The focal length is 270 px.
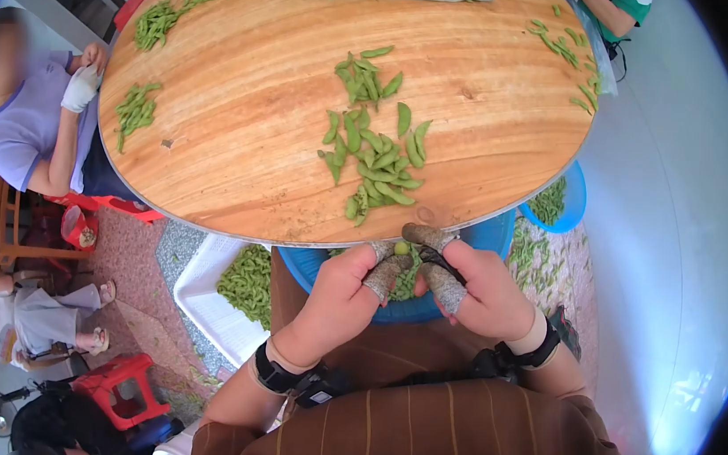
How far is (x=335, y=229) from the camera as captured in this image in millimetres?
293

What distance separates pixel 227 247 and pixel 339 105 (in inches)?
28.19

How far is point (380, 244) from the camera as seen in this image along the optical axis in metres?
0.251

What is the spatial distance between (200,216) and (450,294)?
29.6 cm

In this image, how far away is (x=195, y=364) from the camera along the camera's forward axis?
1.011m

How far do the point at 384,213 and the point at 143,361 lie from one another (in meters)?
1.580

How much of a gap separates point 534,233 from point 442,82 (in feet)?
3.381

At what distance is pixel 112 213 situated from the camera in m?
1.060

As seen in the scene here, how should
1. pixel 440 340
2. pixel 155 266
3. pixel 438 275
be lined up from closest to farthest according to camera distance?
pixel 438 275 < pixel 440 340 < pixel 155 266

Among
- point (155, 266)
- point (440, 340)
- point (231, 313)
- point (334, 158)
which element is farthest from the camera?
point (155, 266)

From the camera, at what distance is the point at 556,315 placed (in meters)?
1.021

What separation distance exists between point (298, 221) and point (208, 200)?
123 millimetres

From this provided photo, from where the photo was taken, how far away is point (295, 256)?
42.4cm

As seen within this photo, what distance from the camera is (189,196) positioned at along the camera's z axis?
0.974 feet

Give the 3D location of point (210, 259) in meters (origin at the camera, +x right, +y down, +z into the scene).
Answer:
(-0.513, 0.106, 0.805)

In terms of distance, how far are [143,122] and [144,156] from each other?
6.4 cm

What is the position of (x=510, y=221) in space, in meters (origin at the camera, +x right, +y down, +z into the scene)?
(0.256, -0.012, 0.429)

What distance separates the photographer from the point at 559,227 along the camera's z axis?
1.064 meters

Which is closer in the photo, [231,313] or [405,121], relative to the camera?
[405,121]

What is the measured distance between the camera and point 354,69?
0.308 meters

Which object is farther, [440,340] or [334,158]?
[440,340]

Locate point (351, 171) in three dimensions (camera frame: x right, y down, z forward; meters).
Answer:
(-0.013, -0.062, 0.299)

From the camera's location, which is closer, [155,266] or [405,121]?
[405,121]
